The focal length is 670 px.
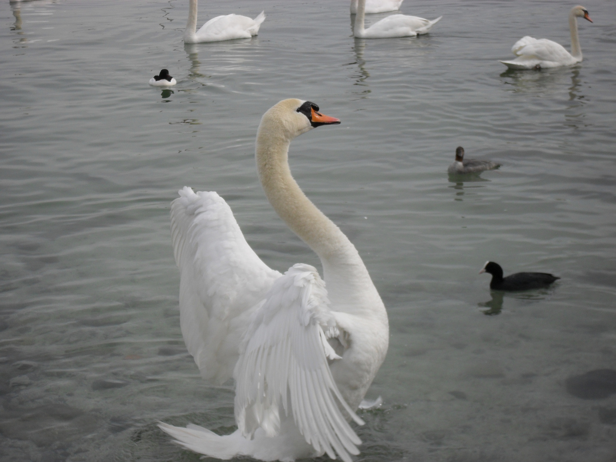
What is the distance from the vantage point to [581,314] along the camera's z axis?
17.0ft

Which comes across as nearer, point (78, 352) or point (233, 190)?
point (78, 352)

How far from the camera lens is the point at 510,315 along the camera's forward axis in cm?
533

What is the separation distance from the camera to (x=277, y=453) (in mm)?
3670

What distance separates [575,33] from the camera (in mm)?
12906

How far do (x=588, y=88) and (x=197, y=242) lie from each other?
9.38m

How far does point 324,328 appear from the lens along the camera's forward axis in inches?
125

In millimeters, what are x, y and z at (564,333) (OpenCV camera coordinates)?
(1885, 754, 4969)

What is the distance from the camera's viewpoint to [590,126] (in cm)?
937

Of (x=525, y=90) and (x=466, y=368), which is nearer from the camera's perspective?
(x=466, y=368)

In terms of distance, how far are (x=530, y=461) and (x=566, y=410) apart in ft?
1.79

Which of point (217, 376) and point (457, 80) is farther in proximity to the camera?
point (457, 80)

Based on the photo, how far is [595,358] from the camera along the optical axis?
4.63 m

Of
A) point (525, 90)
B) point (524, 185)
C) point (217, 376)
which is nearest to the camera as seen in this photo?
point (217, 376)

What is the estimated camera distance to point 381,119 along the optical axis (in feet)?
33.6

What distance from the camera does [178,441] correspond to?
377 centimetres

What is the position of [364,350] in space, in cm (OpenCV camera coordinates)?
(29, 61, 346)

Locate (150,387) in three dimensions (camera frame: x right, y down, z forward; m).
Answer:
(-1.05, 1.05, 4.53)

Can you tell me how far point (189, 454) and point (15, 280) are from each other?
278 centimetres

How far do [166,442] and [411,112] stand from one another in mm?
7462

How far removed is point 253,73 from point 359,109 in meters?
3.34

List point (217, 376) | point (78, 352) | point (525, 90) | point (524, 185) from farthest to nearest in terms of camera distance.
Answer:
1. point (525, 90)
2. point (524, 185)
3. point (78, 352)
4. point (217, 376)

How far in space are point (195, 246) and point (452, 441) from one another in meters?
1.90
